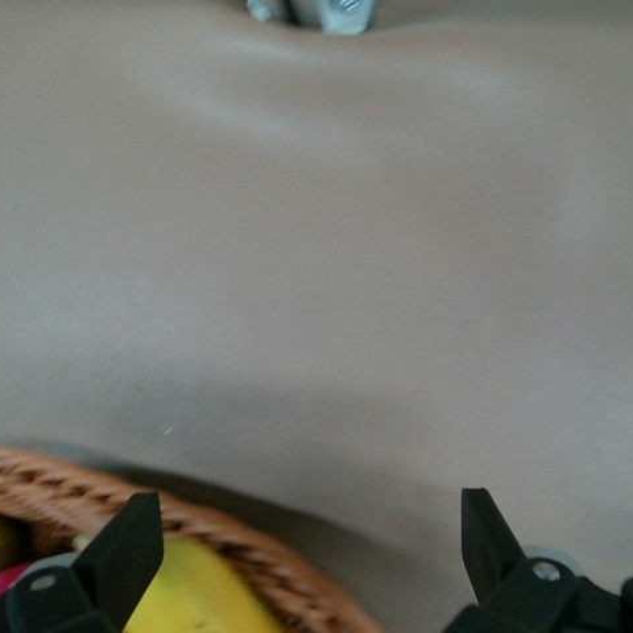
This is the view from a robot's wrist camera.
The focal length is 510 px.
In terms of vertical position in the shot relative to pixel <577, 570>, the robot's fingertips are further up.
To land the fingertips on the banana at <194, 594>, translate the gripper 4 cm to the left, 3 cm down and 0 cm forward.
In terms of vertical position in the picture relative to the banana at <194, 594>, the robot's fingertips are further up.
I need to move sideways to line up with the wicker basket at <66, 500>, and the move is 11 cm to the left.
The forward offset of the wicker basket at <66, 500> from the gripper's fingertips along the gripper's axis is 5 cm.
